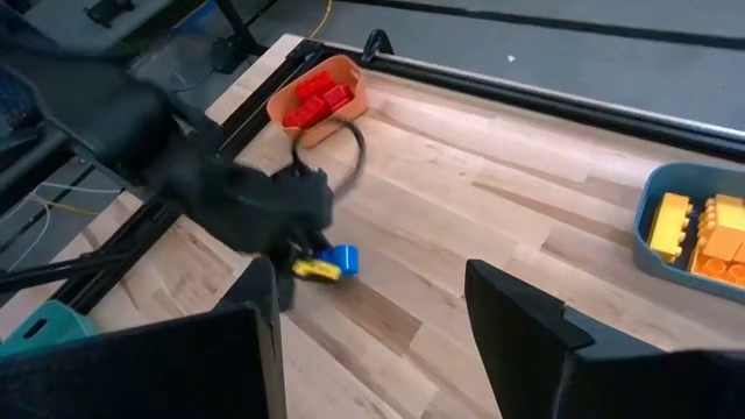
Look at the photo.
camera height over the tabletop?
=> 406 mm
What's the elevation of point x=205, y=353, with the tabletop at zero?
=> 364 mm
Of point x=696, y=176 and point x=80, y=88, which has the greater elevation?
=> Point x=80, y=88
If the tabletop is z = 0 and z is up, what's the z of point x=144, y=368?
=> 368 mm
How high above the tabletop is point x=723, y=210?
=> 51 mm
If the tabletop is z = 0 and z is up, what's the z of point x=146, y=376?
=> 367 mm
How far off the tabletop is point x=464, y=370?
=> 0 mm
